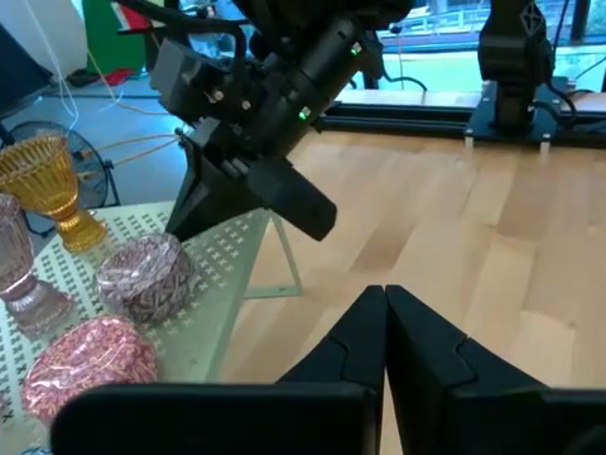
### which is nearer, the spot at (566, 235) or the spot at (597, 303)
spot at (597, 303)

### Camera distance of the spot at (237, 297)? Report lengths in millimeters. Number only.
309

### Does the spot at (443, 185) lie farther from the camera than the spot at (351, 320)?
yes

### Give me the range from the camera to the spot at (564, 135). Report lengths in millimeters. Number only.
557

### What depth does the camera see the spot at (144, 108) at? Report lengths in millimeters. Number only.
3930

### how far between the spot at (597, 303) and the spot at (564, 135)
Report lengths in millimeters. Number only.
297

